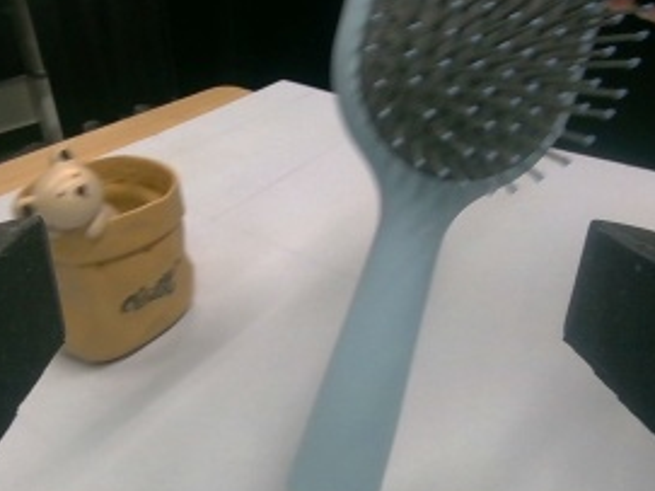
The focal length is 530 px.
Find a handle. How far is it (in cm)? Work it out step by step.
Pixel: (334, 482)
Edges: (334, 350), (407, 375)
Size in the image = √((407 − 334)² + (375 − 350)²) = 77 px
True size ≈ 2.3 cm
Depth = focal length × true size ÷ size in the image = 530 × 2.3 ÷ 77 = 15.8 cm
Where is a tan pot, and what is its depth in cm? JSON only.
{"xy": [122, 269], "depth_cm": 24.0}
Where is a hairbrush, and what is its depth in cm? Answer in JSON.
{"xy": [467, 54], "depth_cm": 13.7}
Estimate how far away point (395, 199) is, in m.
0.152
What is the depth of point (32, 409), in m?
0.240
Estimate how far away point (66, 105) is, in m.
1.781
